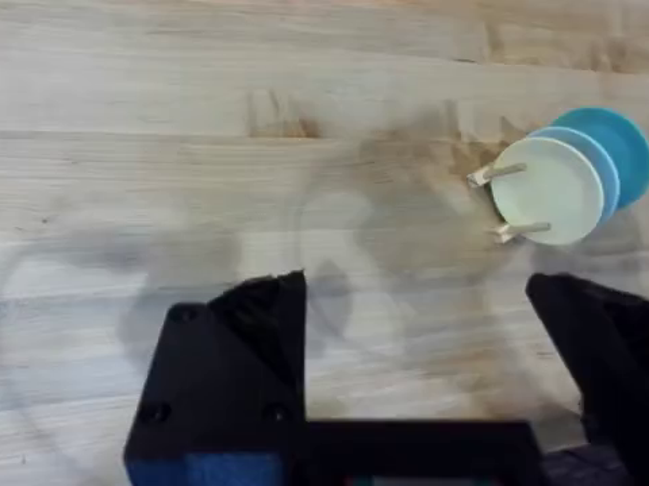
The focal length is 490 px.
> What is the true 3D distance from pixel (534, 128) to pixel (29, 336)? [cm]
~56.4 centimeters.
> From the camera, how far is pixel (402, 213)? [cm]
~52.1 centimeters.
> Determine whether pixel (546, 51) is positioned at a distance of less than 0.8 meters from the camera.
Yes.
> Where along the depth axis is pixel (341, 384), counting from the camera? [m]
~0.490 meters.
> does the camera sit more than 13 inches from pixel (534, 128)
Yes.
